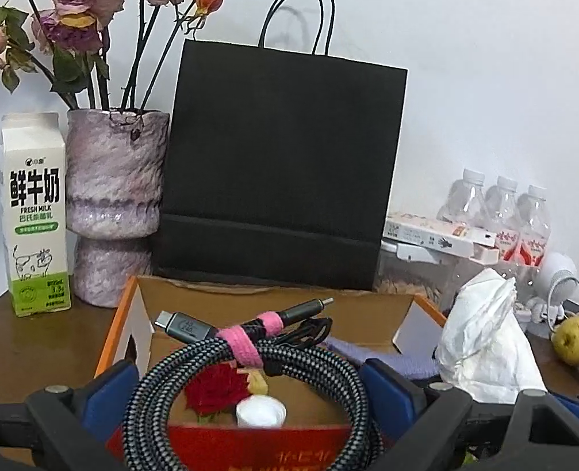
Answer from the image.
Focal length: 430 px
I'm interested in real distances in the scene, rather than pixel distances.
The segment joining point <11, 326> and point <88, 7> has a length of 349 mm.
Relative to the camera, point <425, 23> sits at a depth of 539 mm.
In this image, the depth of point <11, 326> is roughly 402 mm.
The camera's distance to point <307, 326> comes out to 177 mm.
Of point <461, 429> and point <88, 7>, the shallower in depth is point <461, 429>.
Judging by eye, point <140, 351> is 372 mm from the camera.
